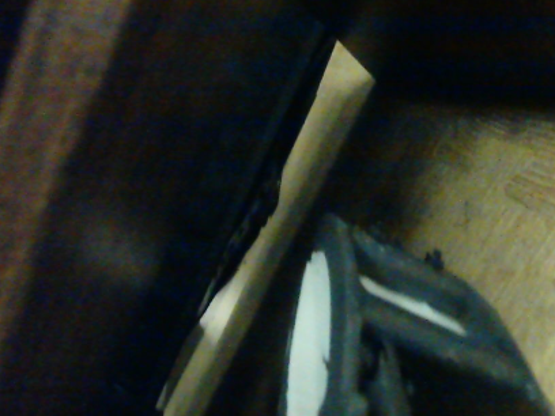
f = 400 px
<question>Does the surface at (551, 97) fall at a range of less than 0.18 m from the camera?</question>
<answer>Yes.</answer>
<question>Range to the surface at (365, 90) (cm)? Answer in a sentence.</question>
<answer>The surface at (365, 90) sits 30.4 cm from the camera.</answer>
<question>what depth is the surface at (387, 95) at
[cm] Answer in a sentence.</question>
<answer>The surface at (387, 95) lies at roughly 26.6 cm from the camera.</answer>
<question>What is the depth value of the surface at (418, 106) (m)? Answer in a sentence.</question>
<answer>The camera is separated from the surface at (418, 106) by 0.223 m.</answer>
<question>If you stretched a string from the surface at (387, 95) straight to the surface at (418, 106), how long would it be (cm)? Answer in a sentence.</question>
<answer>The distance of the surface at (387, 95) from the surface at (418, 106) is about 4.7 cm.</answer>
